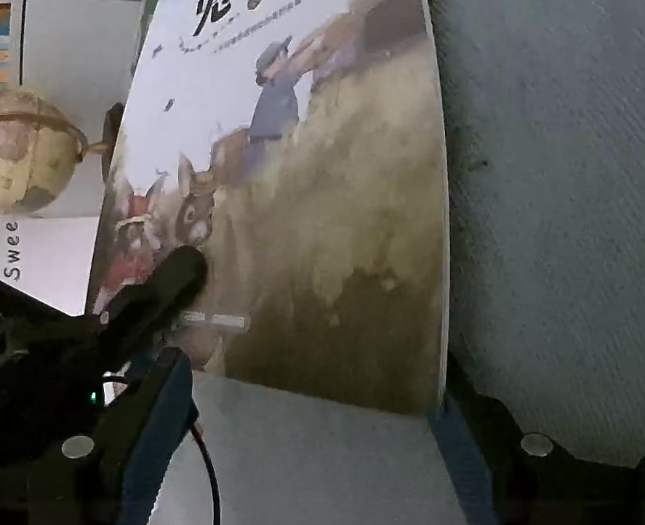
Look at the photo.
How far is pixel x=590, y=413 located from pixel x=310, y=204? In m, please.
About 0.097m.
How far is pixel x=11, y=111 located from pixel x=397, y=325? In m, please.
About 0.572m.
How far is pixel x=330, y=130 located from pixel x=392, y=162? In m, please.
About 0.026m.
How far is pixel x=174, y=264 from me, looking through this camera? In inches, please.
That's 6.3in.
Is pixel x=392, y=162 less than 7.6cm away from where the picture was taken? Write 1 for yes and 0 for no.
0
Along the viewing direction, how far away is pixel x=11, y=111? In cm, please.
Roughly 44.9cm.
